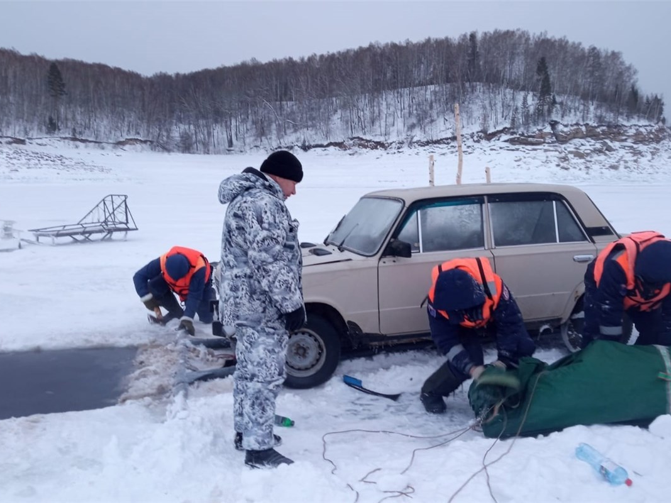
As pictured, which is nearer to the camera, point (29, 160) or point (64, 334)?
point (64, 334)

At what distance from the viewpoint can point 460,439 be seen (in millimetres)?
3731

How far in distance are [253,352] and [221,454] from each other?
0.74m

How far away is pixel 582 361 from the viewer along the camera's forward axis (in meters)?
3.58

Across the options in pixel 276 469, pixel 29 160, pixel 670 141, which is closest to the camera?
pixel 276 469

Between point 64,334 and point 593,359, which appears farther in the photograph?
point 64,334

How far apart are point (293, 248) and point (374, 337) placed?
5.92 feet

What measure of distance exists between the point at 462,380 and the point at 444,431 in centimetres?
42

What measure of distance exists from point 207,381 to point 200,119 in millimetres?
46761

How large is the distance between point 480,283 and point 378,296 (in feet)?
3.45

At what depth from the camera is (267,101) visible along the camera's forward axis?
1945 inches

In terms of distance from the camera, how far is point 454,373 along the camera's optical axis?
408 cm

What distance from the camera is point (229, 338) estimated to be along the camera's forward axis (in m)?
5.02

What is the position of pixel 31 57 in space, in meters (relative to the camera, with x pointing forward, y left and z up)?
(54.53, 30.72, 19.62)

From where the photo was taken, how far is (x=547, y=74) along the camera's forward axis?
156ft

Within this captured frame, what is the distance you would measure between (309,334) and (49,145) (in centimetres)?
4590

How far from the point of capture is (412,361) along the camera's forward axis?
5.40 m

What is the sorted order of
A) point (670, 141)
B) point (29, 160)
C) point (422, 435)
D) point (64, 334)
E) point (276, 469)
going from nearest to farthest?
point (276, 469), point (422, 435), point (64, 334), point (29, 160), point (670, 141)

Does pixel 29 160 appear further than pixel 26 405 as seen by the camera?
Yes

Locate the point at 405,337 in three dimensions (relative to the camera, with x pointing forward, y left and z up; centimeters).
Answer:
(490, -64, -78)

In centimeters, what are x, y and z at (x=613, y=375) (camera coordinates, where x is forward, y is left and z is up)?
(347, -180, -80)

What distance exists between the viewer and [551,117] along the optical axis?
44303mm

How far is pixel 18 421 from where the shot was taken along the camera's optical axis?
408 centimetres
